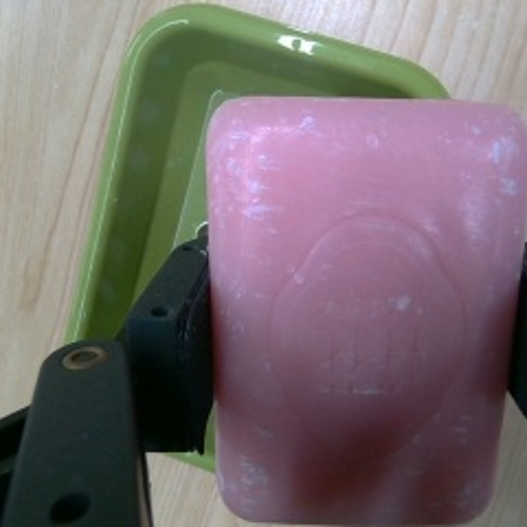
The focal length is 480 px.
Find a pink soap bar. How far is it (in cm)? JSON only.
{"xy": [367, 189], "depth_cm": 7.0}
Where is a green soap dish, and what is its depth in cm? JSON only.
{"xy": [209, 55], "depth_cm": 13.6}
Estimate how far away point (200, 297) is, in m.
0.079
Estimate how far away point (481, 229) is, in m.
0.072
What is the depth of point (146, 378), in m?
0.072
